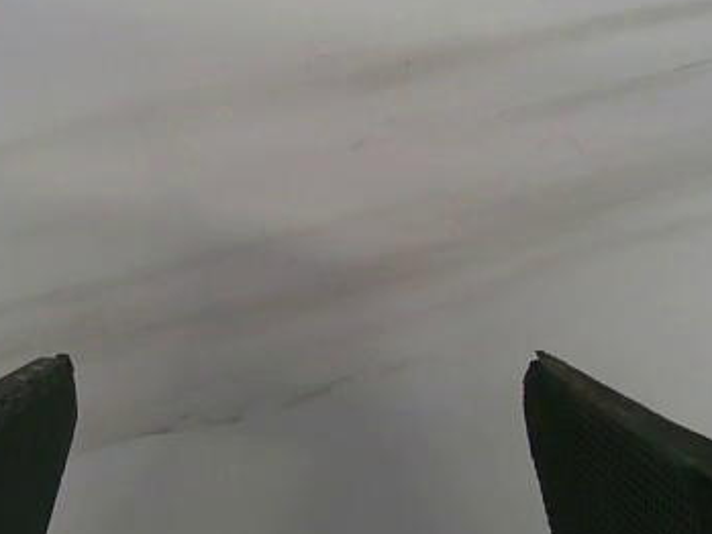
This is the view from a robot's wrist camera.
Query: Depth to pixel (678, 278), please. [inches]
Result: Estimated at 8.6 in.
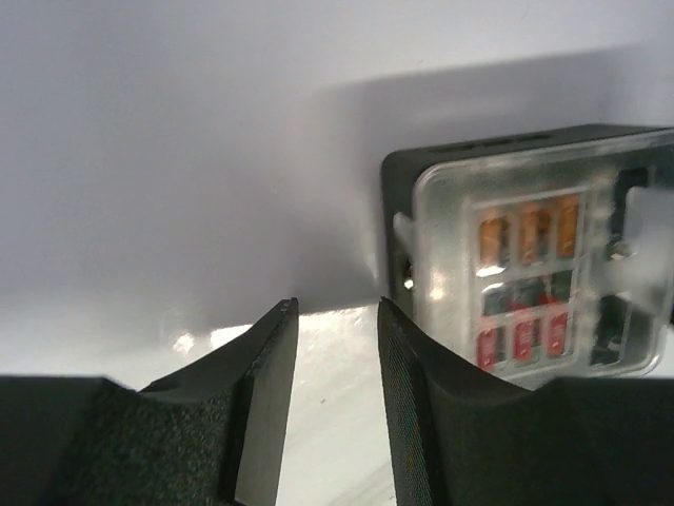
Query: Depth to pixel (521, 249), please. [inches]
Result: Estimated at 4.6 in.
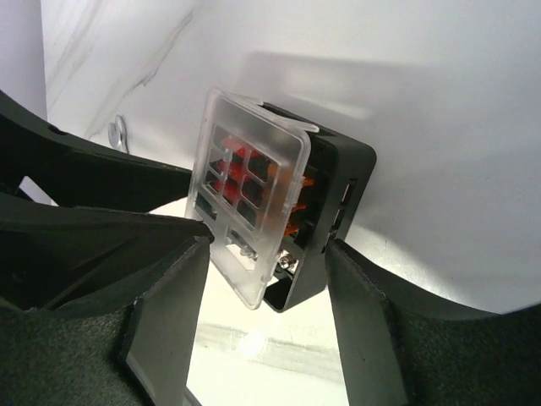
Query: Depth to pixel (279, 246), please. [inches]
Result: Estimated at 5.9 in.
